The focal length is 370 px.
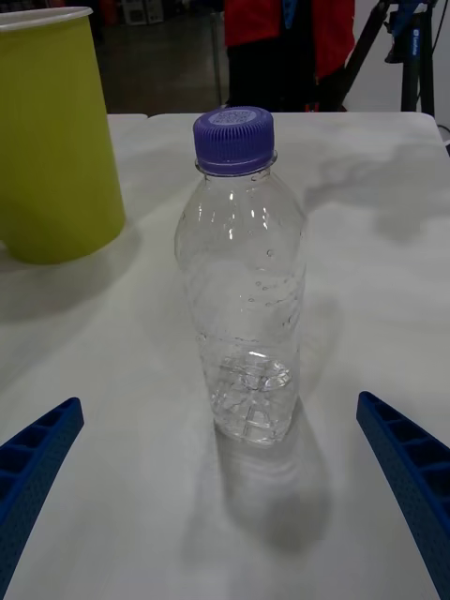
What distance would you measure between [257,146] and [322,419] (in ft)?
0.661

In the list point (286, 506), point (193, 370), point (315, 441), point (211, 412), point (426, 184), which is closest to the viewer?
point (286, 506)

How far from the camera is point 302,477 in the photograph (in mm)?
236

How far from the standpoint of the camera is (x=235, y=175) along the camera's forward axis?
138 millimetres

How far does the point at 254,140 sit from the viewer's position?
0.427ft

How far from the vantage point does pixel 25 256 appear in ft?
1.445

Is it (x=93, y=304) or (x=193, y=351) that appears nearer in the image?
(x=193, y=351)

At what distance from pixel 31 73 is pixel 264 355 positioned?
12.34 inches

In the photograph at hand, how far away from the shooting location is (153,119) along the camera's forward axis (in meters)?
0.841

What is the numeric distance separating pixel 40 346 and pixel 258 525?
0.810 ft

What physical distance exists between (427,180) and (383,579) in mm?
487

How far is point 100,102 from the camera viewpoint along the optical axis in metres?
0.393

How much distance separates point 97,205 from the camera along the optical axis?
428mm

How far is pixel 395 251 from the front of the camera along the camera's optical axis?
399 millimetres

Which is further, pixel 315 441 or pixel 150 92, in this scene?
pixel 150 92

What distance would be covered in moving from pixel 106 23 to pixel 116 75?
1.787 m

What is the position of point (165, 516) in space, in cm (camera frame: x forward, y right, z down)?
(22.7, -3.6, 13.3)

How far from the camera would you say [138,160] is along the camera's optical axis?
0.663 m

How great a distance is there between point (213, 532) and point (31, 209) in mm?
353

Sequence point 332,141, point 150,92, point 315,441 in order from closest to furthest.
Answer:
point 315,441, point 332,141, point 150,92

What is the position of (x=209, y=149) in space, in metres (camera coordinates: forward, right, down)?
(0.134, -0.005, -0.056)

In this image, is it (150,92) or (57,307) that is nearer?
(57,307)

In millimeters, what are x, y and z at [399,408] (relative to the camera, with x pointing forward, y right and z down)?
(264, 127, 77)
